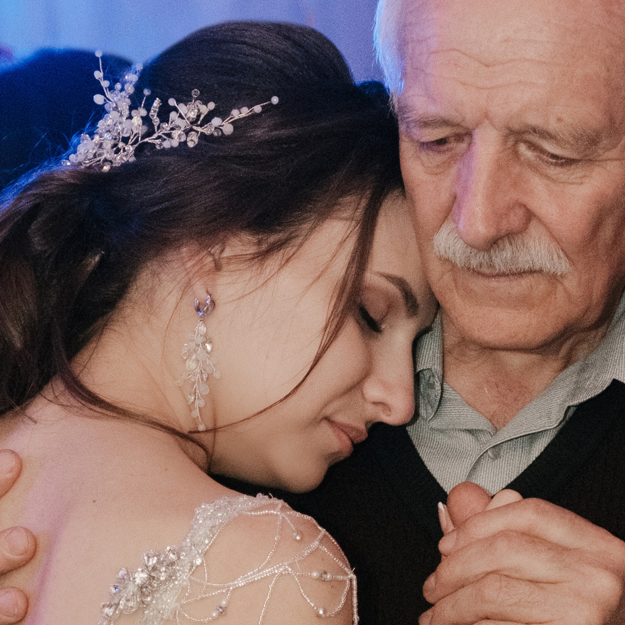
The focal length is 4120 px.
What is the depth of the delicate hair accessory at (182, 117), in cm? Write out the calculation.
Edges: (97, 87), (278, 100)
True size: about 9.1 cm
Apparent size = sqrt((278 - 97)^2 + (100 - 87)^2) = 181 px
Distance = focal length * true size / apparent size = 4120 * 9.1 / 181 = 207.1 cm
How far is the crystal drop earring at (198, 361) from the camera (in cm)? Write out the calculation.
Edges: (195, 297), (203, 427)
True size: about 6.4 cm
Apparent size = sqrt((203 - 195)^2 + (427 - 297)^2) = 130 px
Distance = focal length * true size / apparent size = 4120 * 6.4 / 130 = 202.8 cm
